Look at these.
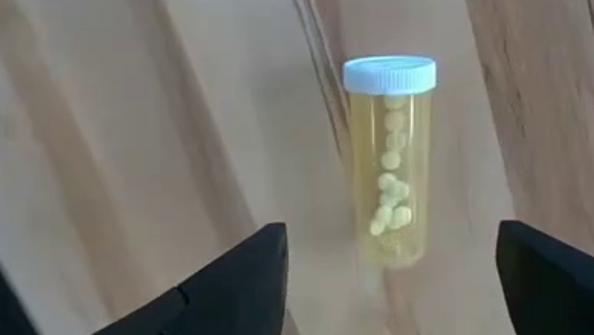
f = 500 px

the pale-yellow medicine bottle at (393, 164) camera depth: 15.4 cm.
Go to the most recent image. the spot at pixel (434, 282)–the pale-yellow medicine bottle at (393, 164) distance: 5.3 cm.
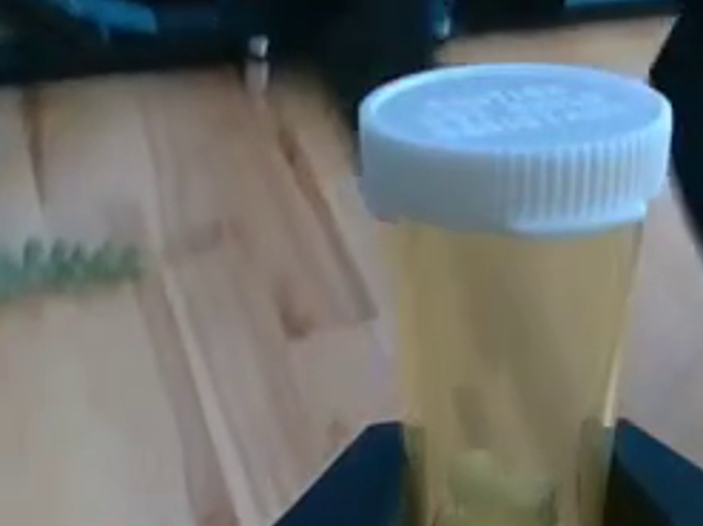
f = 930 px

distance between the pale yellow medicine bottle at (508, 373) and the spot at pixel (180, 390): 31.6 cm.
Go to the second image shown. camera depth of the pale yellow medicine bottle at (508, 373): 8.3 cm.
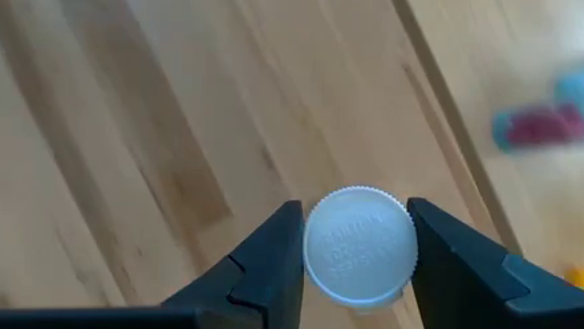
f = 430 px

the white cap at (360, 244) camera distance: 9.4 cm.
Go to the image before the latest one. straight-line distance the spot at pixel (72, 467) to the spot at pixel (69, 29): 22.9 cm.
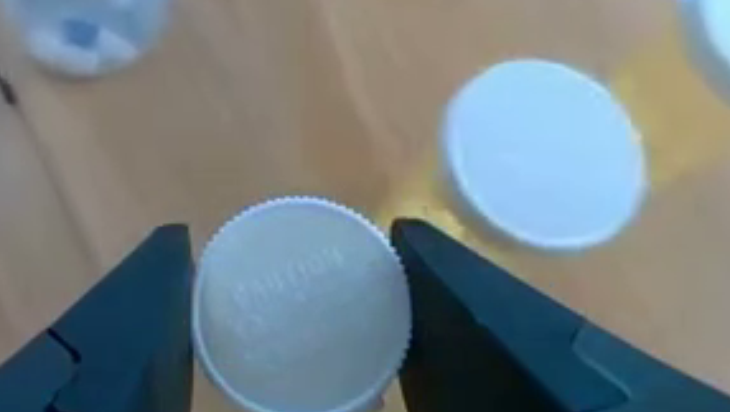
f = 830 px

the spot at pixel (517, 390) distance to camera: 7.2 cm.
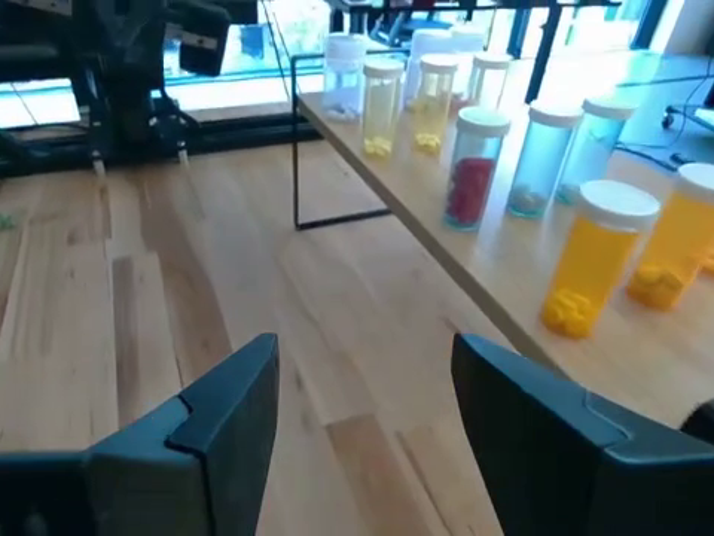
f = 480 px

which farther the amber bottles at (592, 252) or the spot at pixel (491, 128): The spot at pixel (491, 128).
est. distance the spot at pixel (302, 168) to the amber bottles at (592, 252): 50.3 cm.
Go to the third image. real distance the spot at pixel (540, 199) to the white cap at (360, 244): 15.7 cm.
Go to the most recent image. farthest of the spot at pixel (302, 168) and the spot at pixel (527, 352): The spot at pixel (302, 168).
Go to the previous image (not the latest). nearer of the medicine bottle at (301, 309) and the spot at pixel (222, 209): The medicine bottle at (301, 309).
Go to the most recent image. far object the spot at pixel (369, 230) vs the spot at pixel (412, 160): The spot at pixel (369, 230).
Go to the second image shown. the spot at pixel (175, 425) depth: 37.5 cm.
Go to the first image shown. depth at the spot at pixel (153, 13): 15.8 cm.
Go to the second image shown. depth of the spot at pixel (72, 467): 35.7 cm.
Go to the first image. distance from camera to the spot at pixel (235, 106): 16.4 cm.
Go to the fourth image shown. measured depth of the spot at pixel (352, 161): 17.0 cm.
